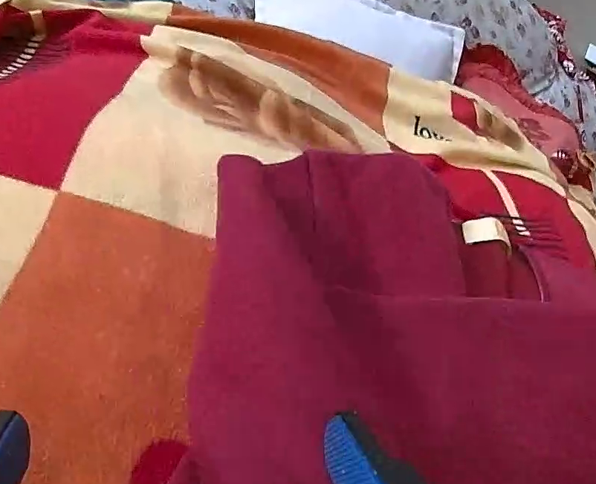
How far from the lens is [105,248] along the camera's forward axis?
0.200 metres

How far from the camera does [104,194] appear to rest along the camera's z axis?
21.7cm

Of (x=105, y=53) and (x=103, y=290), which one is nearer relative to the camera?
(x=103, y=290)

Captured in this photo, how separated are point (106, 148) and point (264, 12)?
61.9cm

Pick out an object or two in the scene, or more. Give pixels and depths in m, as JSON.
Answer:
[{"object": "bed", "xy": [47, 327], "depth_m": 0.163}]

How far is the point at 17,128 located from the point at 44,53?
18.3 centimetres

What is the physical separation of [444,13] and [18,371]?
0.968 meters

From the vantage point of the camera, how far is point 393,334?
18.8 centimetres

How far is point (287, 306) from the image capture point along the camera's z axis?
16.8 cm

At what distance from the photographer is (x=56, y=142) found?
0.747 feet

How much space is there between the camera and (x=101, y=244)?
20.0 cm

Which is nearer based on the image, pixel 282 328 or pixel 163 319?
pixel 282 328

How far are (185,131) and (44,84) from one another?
0.367 feet

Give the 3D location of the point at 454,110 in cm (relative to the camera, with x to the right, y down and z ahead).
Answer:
(19.3, -15.6, 51.3)

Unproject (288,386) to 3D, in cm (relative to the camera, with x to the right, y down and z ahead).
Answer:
(-0.2, 5.0, 15.4)

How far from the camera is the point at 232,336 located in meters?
0.166

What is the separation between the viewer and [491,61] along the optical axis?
0.881 meters

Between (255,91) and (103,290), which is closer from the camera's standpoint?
(103,290)
